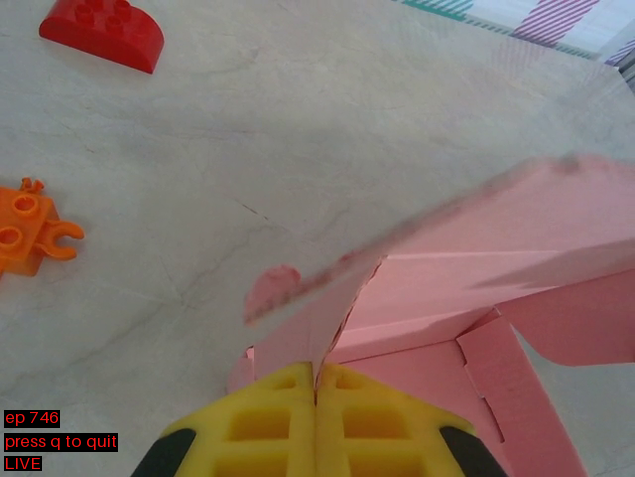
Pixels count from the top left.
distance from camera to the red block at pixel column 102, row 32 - 0.226 metres
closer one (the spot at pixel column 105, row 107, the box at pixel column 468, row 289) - the box at pixel column 468, row 289
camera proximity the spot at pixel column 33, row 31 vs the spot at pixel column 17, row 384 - the spot at pixel column 17, row 384
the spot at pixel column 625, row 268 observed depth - 0.160 metres
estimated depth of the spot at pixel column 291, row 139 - 0.270 metres
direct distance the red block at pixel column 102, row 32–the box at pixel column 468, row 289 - 0.243 metres
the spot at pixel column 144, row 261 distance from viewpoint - 0.197 metres
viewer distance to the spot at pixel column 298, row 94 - 0.292 metres
